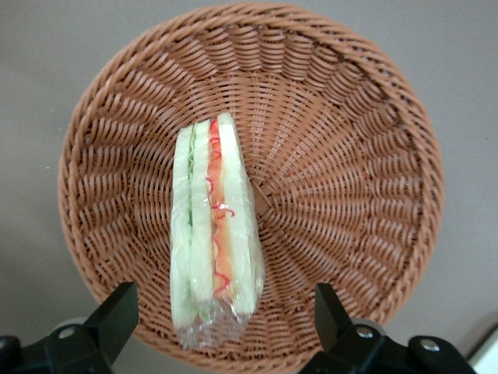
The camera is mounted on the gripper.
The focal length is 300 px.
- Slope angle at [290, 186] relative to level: 2°
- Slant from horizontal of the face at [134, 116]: 61°
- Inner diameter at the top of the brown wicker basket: 27 cm
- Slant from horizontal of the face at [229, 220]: 41°
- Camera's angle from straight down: 12°
